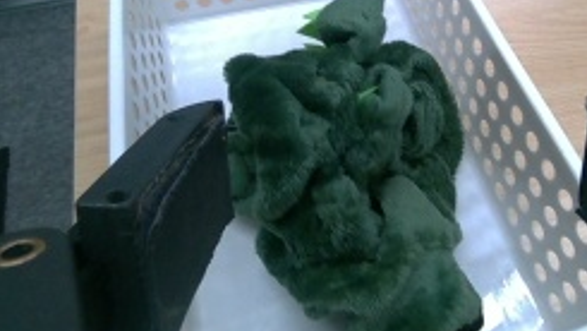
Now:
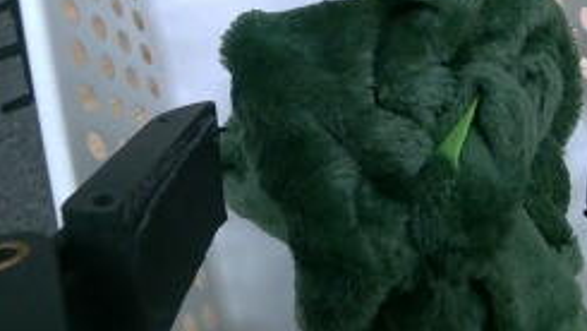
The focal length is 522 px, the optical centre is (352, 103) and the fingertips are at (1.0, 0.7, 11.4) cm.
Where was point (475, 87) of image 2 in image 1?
[376, 75]
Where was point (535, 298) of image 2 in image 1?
[416, 221]
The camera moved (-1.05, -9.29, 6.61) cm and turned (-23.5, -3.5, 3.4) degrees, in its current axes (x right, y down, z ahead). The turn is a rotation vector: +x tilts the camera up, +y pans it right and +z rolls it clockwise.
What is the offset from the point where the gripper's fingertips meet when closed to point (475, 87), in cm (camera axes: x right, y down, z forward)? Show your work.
Same point in image 1: (376, 75)
Lens distortion: small
Corrected for the turn = (376, 75) rotated by (23.5, 3.5, -3.4) degrees = (404, -161)
Disparity in y = -161 - 87 = -248 px
Pixels from centre = -161 - 103 = -264 px
Depth = (focal length · move down - pixels from centre · move ahead) / disparity = (522 · (-9.29) - (-264) · 6.61) / (-248) = (-4849.38 - (-1745.04)) / (-248) = -3104.34 / (-248) = 12.5 cm
Right of the camera = (x - centre x) · depth / focal length = (475 - 352) · 12.5 / 522 = 2.9 cm
Down from the camera = (y - centre y) · depth / focal length = (87 - 103) · 12.5 / 522 = -0.4 cm
From the fingertips = (right, down, depth) - fingertips = (2.9, -0.4, 12.5) - (1.0, 0.7, 11.4) = (1.9, -1.1, 1.1) cm
Between the fingers? maybe
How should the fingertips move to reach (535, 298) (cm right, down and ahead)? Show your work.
Same point in image 1: (416, 221)
Lens distortion: small
Corrected for the turn = (416, 221) rotated by (23.5, 3.5, -3.4) degrees = (449, -1)
Disparity in y = -1 - 298 = -299 px
Pixels from centre = -1 - 103 = -104 px
Depth = (focal length · move down - pixels from centre · move ahead) / disparity = (522 · (-9.29) - (-104) · 6.61) / (-299) = (-4849.38 - (-687.44)) / (-299) = -4161.94 / (-299) = 13.9 cm
Right of the camera = (x - centre x) · depth / focal length = (535 - 352) · 13.9 / 522 = 4.9 cm
Down from the camera = (y - centre y) · depth / focal length = (298 - 103) · 13.9 / 522 = 5.2 cm
From the fingertips = (right, down, depth) - fingertips = (4.9, 5.2, 13.9) - (1.0, 0.7, 11.4) = (3.9, 4.5, 2.5) cm
Between the fingers? no
